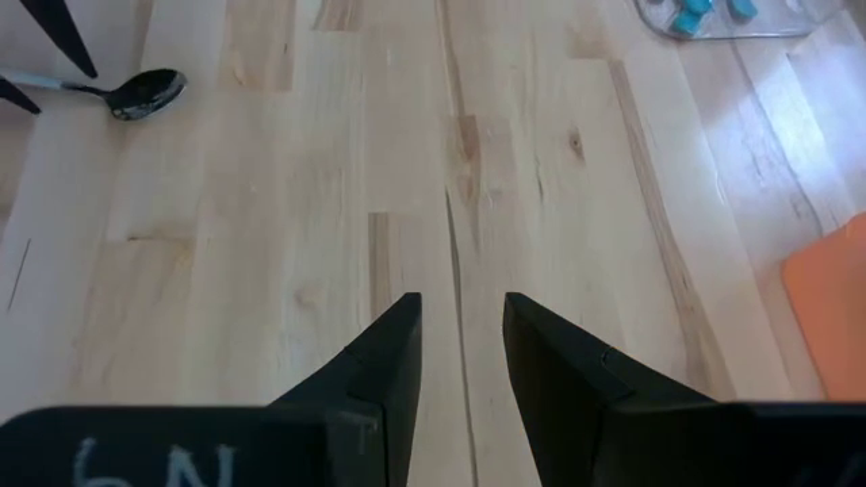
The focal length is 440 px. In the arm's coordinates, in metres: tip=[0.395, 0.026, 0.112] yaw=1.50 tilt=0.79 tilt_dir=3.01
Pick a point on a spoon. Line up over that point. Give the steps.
Spoon: pixel (154, 87)
Where the gripper would land: (436, 374)
Offset right in the image ~ -0.160 m
Offset up in the image ~ 0.150 m
Image right, in the arm's axes = (cos(yaw), sin(yaw)) = (cos(1.50), sin(1.50)) = (0.071, 0.997)
Image up, in the arm's axes = (-sin(yaw), cos(yaw)) = (-0.997, 0.071)
Move = offset right * image right + offset up * image up = -0.160 * (0.071, 0.997) + 0.150 * (-0.997, 0.071) = (-0.161, -0.149) m
Target = tip + move = (0.395, 0.026) + (-0.161, -0.149) = (0.234, -0.123) m
Length of the move = sqrt((-0.161)**2 + (-0.149)**2) = 0.219 m
Lined up before moving (within 0.02 m)? 0.219 >= 0.02, so no
